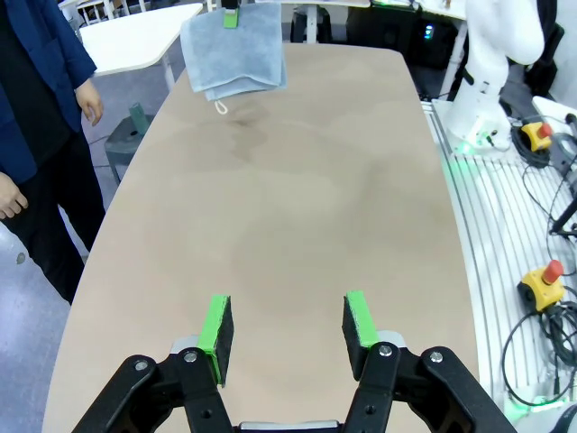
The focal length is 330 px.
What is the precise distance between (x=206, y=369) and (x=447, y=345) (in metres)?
0.391

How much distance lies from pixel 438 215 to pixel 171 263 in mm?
428

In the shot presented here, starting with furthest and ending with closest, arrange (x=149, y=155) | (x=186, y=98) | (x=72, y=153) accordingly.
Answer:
(x=72, y=153)
(x=186, y=98)
(x=149, y=155)

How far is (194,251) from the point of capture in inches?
18.66

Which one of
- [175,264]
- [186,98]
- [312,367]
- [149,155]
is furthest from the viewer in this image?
[186,98]

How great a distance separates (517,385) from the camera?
443 mm

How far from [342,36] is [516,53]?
7.708 feet

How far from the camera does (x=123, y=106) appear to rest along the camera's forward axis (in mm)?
2241

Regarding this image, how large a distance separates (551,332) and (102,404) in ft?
2.379

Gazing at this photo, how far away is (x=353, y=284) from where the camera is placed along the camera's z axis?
0.439 meters

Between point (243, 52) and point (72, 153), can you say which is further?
point (72, 153)

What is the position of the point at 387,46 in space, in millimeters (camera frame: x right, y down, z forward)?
(599, -1057, 1708)

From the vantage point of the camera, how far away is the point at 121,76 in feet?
8.333

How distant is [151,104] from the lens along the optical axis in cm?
222.3

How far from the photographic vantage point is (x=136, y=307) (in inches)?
16.65

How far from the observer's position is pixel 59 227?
0.795 metres

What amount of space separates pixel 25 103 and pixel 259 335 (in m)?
0.708

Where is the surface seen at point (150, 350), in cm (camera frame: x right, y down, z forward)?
(-18.3, 17.1, 38.8)

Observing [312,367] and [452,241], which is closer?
[312,367]

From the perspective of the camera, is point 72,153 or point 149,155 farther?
point 72,153

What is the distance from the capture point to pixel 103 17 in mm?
2590

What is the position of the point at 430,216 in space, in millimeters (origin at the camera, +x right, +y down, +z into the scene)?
(233, -9, 499)

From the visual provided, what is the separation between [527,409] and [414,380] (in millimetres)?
580
